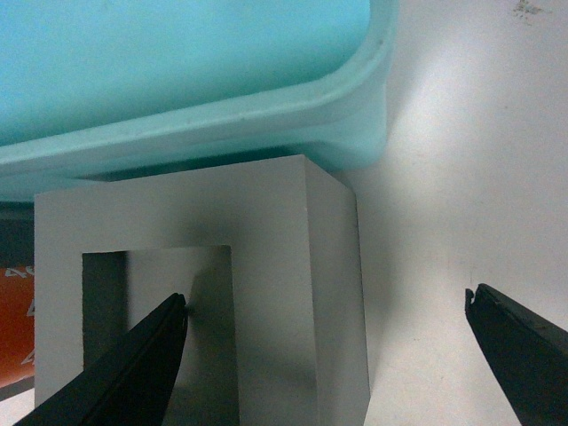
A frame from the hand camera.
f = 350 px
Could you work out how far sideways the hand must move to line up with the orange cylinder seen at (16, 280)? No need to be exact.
Something like 11 centimeters to the left.
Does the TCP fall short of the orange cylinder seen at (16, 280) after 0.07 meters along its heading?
no
